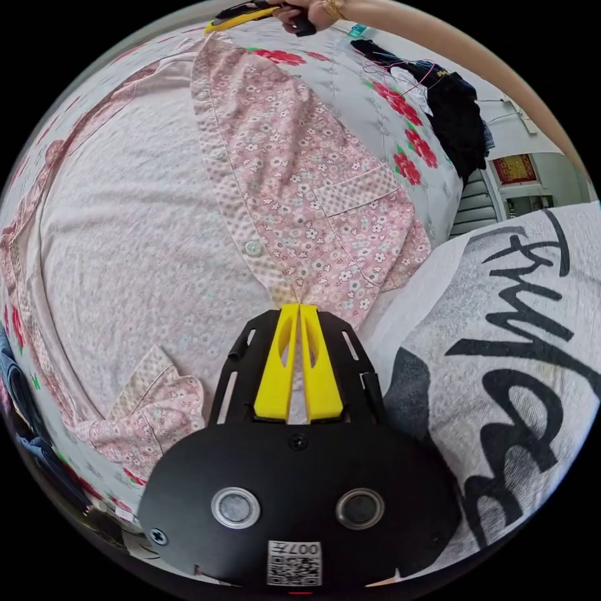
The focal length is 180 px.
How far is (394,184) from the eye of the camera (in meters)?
0.18

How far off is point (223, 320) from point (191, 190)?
12.2 cm

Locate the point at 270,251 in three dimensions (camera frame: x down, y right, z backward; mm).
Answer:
(-49, -29, -151)

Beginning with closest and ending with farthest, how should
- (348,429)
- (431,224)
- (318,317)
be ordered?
(348,429), (318,317), (431,224)

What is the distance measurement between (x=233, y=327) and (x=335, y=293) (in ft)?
0.34

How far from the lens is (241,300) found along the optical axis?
0.15 metres

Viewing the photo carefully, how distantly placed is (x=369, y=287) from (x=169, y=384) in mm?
226

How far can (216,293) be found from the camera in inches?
5.60

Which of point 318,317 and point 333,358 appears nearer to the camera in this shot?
point 333,358

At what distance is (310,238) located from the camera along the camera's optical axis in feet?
0.54

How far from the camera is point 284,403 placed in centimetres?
6.3

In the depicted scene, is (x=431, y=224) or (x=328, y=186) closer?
(x=328, y=186)

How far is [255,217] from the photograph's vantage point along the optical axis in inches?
5.66

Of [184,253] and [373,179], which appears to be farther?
[373,179]

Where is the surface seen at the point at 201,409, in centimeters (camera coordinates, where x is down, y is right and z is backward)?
(9.4, -9.3, -13.0)

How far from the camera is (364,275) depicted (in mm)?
178

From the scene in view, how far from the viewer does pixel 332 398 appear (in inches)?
2.58

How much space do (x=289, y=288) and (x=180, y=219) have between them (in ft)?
0.38

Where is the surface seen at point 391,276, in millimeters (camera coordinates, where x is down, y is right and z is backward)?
(-37, 109, -200)

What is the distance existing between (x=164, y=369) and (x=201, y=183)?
17.0 centimetres

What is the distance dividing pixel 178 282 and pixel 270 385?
123 millimetres

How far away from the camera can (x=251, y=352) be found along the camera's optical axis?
0.08 meters

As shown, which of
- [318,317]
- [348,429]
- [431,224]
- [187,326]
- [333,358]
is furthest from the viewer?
[431,224]
